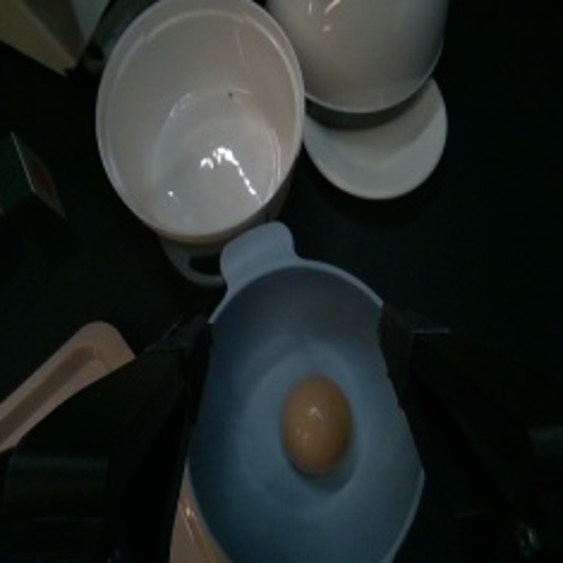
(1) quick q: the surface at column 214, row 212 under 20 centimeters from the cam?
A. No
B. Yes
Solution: A. No
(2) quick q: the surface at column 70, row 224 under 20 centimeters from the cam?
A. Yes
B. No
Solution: B. No
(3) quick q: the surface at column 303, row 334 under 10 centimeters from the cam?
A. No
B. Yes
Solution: A. No
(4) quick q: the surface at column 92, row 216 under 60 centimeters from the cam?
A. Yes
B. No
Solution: A. Yes
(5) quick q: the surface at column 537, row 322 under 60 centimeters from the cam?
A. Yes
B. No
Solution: A. Yes
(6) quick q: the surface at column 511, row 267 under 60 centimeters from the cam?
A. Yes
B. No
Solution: A. Yes
